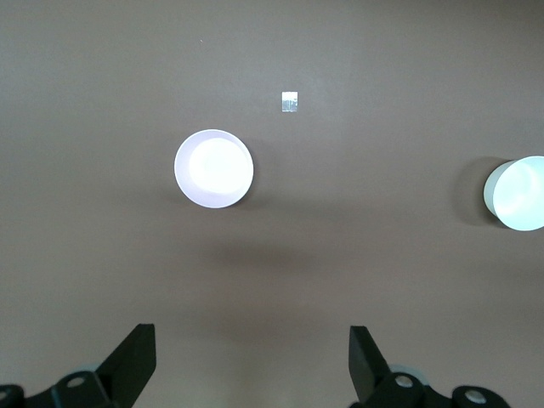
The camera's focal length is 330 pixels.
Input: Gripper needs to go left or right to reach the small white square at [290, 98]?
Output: Right
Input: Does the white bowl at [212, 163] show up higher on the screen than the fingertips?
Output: Yes
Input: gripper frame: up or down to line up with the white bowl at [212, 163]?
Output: Up
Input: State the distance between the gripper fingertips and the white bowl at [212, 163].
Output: 408 mm
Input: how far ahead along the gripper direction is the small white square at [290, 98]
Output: 373 mm
